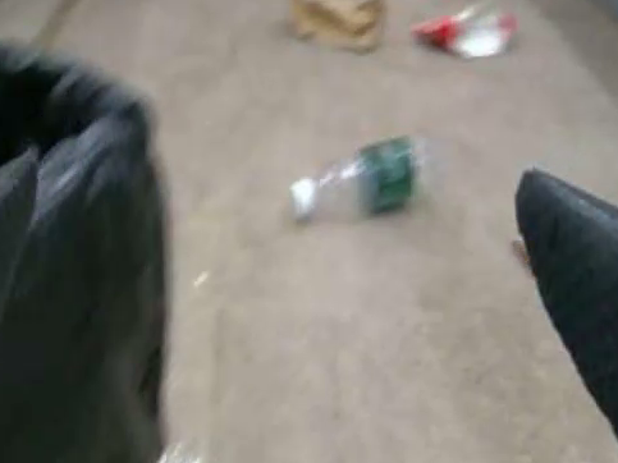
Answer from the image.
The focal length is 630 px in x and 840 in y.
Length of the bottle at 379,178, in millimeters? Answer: approx. 170 millimeters
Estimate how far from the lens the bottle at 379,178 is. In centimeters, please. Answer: approx. 75.4 centimeters
